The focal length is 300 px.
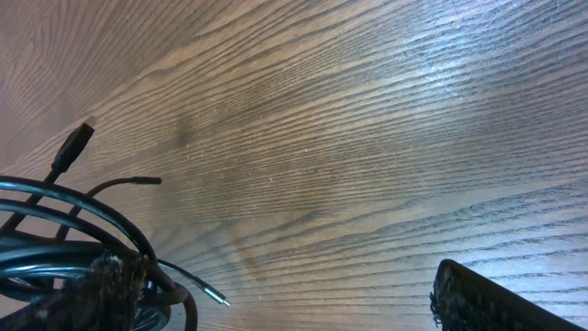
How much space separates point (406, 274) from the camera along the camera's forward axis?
204 millimetres

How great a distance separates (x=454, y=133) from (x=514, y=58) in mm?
45

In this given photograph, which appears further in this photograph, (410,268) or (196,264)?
(196,264)

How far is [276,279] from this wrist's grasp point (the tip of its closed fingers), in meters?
0.190

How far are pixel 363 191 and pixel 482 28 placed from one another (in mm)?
114

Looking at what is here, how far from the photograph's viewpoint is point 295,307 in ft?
0.879

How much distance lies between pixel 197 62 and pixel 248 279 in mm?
206

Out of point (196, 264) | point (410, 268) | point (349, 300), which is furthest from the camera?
point (196, 264)

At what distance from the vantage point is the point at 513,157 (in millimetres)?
156

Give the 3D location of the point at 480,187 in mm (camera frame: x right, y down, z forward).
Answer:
(106, 13, 167)

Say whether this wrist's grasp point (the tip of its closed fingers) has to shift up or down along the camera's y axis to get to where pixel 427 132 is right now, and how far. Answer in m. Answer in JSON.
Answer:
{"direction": "up", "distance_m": 0.053}

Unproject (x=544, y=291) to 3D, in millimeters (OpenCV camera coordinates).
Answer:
(140, 71, 164)

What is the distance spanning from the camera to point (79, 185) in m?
0.434

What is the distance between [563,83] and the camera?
13.8 centimetres

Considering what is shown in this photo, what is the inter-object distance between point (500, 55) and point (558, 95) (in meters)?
0.032

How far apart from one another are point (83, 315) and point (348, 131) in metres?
0.167

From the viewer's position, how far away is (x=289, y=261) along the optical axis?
257 millimetres

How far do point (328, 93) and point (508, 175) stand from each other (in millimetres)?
114

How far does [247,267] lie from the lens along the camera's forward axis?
11.30 inches

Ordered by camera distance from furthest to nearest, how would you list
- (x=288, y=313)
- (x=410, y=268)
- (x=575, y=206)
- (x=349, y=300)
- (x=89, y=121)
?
(x=89, y=121) > (x=288, y=313) > (x=349, y=300) > (x=410, y=268) > (x=575, y=206)

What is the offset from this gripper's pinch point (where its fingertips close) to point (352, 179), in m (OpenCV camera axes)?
(0.042, -0.024, 0.112)

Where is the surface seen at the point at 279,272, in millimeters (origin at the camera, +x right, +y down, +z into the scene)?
(-10, 97, 266)

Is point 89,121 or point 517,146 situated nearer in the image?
point 517,146

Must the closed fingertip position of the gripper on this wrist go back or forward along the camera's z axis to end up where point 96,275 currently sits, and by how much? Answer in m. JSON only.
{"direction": "back", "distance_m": 0.020}

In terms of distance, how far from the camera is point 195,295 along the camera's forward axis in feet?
1.148

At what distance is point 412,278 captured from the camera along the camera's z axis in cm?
20.3

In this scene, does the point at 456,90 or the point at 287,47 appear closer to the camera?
the point at 456,90
